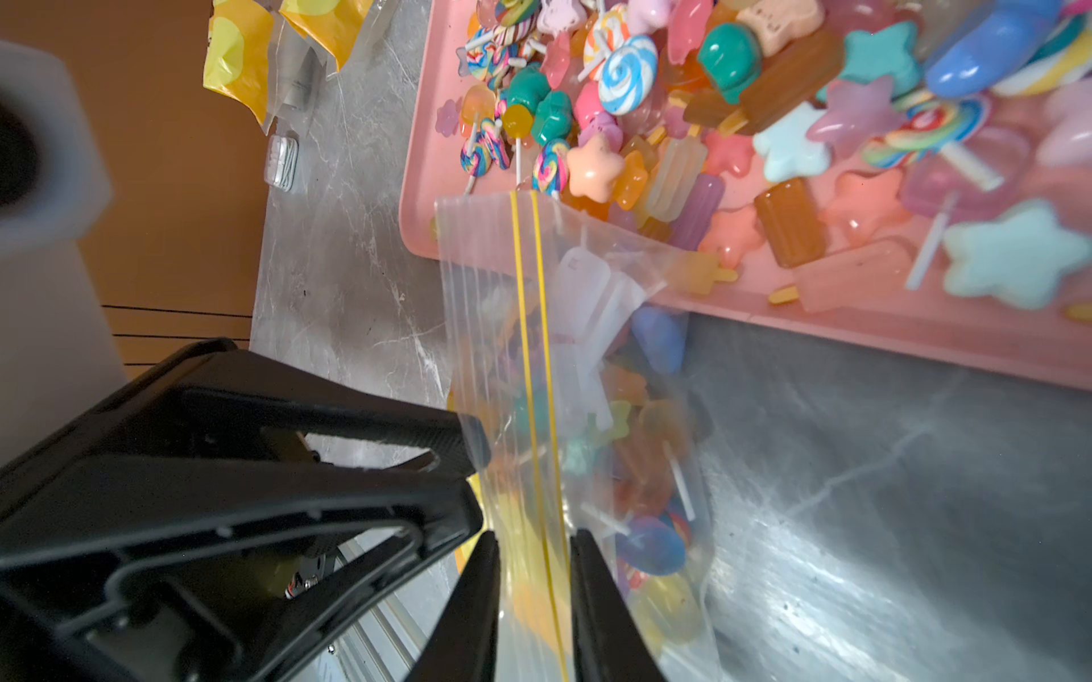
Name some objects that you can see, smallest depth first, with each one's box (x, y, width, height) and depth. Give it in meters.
- swirl lollipop charm: [861, 89, 143, 103]; 0.101 m
- pastel star charm: [808, 75, 99, 83]; 0.109 m
- pastel star charm: [817, 22, 104, 80]; 0.109 m
- pastel star charm: [819, 169, 93, 78]; 0.117 m
- pastel star charm: [752, 102, 80, 82]; 0.121 m
- brown popsicle charm: [754, 178, 73, 90]; 0.128 m
- pastel star charm: [704, 130, 50, 48]; 0.142 m
- pastel star charm: [697, 205, 69, 65]; 0.142 m
- purple popsicle charm: [669, 173, 56, 78]; 0.147 m
- swirl lollipop charm: [598, 35, 60, 80]; 0.155 m
- pastel star charm: [566, 133, 60, 71]; 0.155 m
- swirl lollipop charm: [532, 139, 37, 59]; 0.176 m
- swirl lollipop charm: [461, 124, 31, 70]; 0.233 m
- pastel star charm: [435, 98, 26, 40]; 0.257 m
- yellow plastic packet: [203, 0, 72, 125]; 0.338 m

